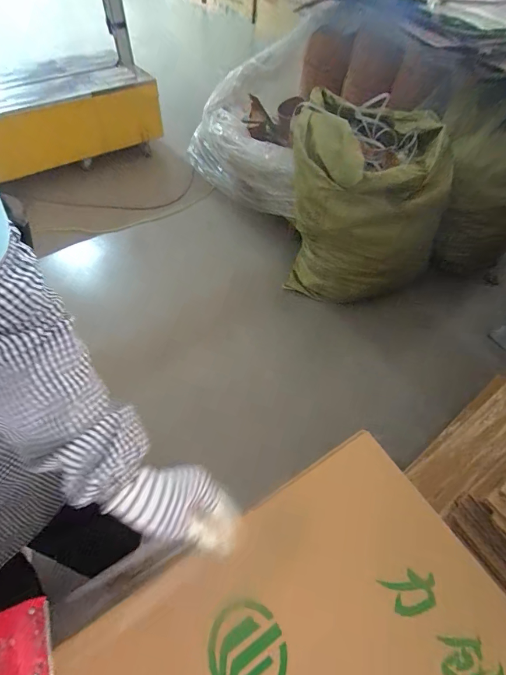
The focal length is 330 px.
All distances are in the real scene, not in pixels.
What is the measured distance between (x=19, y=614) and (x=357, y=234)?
4.383 feet

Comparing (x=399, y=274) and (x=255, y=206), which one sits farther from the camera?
(x=255, y=206)

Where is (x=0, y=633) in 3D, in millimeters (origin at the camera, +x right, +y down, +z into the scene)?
(-223, 262, 296)

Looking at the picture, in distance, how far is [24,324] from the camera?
0.314 metres

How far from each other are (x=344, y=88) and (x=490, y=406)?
215.2cm

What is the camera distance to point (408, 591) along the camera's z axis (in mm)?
415

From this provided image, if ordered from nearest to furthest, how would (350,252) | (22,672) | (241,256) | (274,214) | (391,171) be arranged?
(22,672) → (391,171) → (350,252) → (274,214) → (241,256)

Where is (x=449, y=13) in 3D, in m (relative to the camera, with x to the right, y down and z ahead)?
(0.796, -1.311, 1.353)

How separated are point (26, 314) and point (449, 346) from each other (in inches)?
75.39

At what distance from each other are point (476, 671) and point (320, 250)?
131.6cm

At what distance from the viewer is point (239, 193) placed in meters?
2.016

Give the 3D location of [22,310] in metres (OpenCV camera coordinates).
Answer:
(-0.198, -0.023, 0.288)

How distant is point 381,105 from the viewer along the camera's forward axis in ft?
4.249

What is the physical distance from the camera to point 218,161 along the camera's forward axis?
80.77 inches

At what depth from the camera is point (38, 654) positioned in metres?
0.295

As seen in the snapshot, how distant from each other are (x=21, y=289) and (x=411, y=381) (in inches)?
73.00

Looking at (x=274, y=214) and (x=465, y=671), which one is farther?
(x=274, y=214)

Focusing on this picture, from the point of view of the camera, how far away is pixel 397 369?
1.778m

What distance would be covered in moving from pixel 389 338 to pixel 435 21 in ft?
4.569

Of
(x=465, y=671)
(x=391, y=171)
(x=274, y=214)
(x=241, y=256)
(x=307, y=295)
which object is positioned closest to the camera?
(x=465, y=671)

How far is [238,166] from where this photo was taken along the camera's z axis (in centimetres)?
193.1

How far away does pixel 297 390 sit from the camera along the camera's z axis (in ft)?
5.215

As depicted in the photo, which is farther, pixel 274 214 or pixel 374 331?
pixel 274 214
